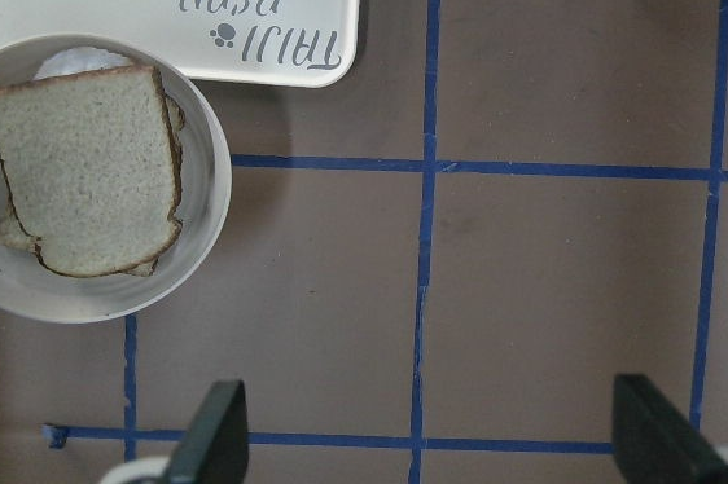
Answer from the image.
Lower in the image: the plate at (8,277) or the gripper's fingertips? the gripper's fingertips
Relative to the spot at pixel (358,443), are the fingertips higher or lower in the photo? higher
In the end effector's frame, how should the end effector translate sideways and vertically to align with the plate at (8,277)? 27.5 cm left, 3.9 cm down
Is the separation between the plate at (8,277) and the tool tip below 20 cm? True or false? false
